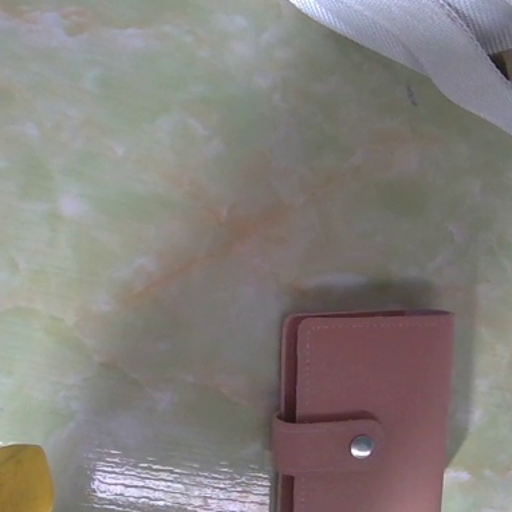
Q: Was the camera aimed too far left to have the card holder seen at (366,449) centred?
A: Yes
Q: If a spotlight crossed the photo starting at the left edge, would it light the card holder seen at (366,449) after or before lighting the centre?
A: After
